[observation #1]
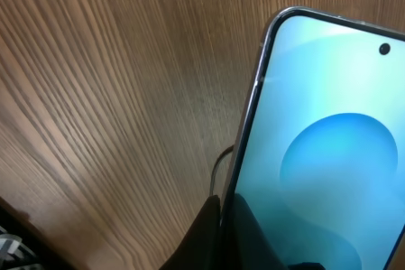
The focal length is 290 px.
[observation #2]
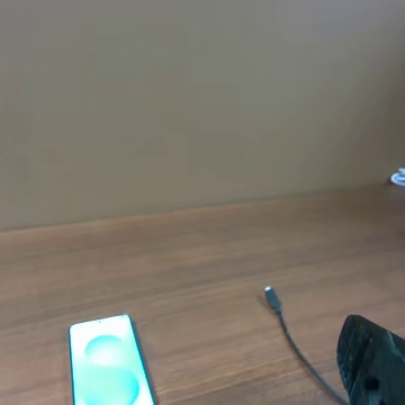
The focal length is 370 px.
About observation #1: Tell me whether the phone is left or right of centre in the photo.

right

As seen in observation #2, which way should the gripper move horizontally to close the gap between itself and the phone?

left

